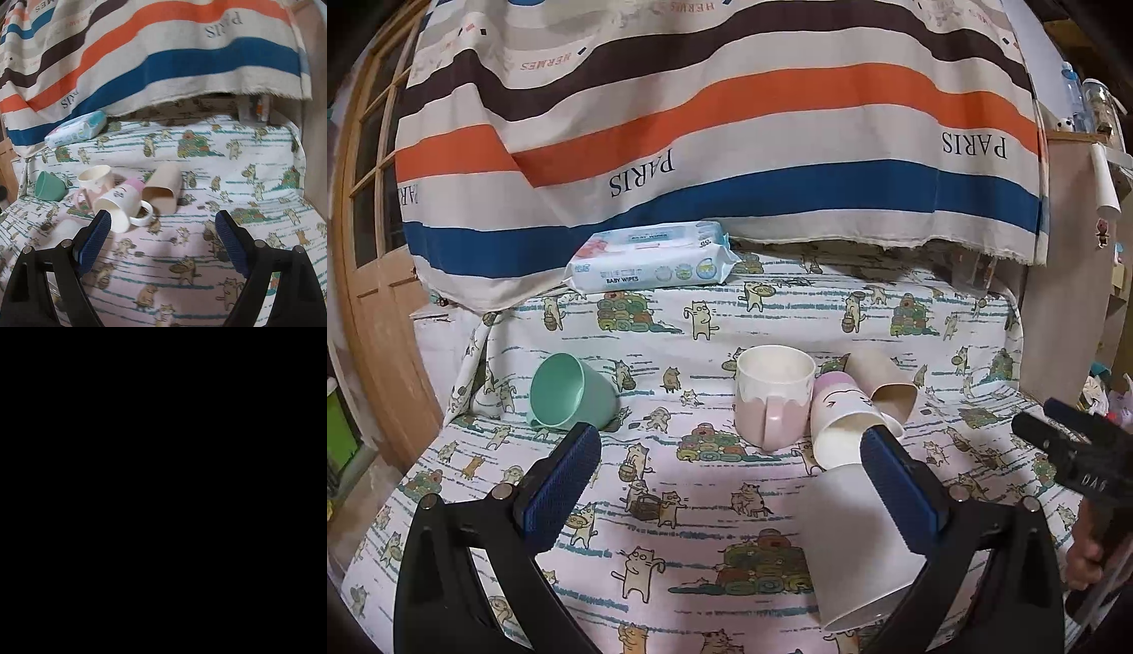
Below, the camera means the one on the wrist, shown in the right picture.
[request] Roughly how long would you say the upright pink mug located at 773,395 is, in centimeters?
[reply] 12
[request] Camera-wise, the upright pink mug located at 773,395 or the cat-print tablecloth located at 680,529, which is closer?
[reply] cat-print tablecloth
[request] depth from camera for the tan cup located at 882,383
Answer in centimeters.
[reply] 32
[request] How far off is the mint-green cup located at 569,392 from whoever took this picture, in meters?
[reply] 0.36
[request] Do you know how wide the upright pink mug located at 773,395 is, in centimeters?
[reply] 8
